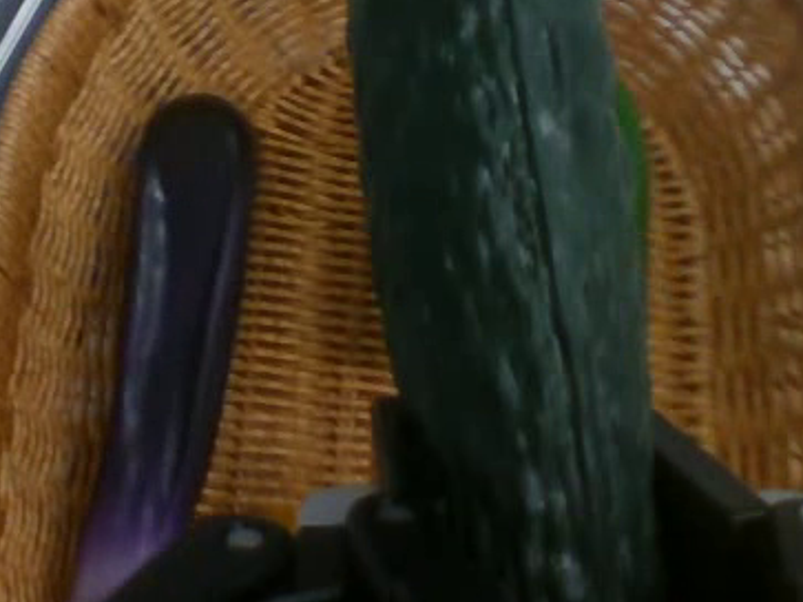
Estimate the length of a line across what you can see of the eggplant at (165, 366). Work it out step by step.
True size ≈ 3.2 cm
Edges: (121, 359), (226, 376)
Apparent size = √((226 - 121)² + (376 - 359)²) = 106 px
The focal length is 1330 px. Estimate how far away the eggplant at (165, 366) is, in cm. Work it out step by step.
Depth = focal length · true size / apparent size = 1330 · 3.2 / 106 = 40.2 cm
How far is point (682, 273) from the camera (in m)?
0.413
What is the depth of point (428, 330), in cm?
14.4
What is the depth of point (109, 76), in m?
0.448
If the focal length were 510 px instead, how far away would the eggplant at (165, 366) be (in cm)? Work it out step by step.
Depth = focal length · true size / apparent size = 510 · 3.2 / 106 = 15.4 cm
